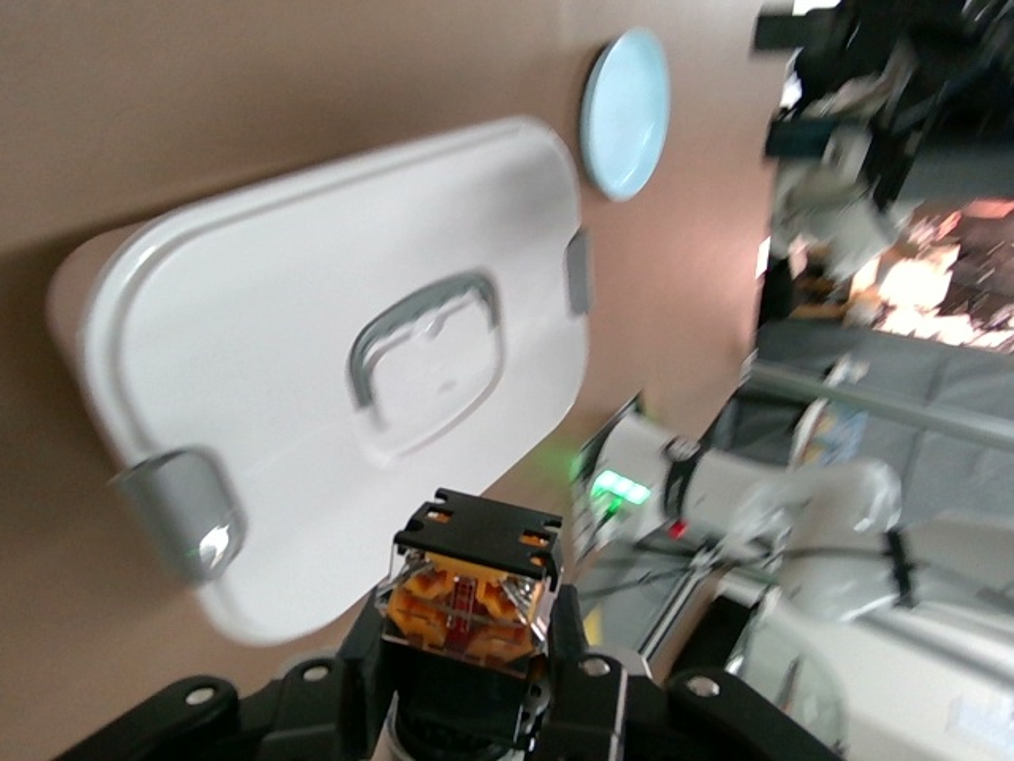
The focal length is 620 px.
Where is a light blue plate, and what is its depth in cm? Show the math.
Position in the image: (625, 107)
Opposite edges: (625, 34), (625, 198)
Apparent size = 198 - 34 = 164 px
Physical size ~ 18.4 cm
Distance = focal length * physical size / apparent size = 620 * 18.4 / 164 = 69.6 cm
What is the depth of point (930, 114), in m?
0.362
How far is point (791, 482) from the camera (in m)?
0.818
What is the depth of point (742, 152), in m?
1.100
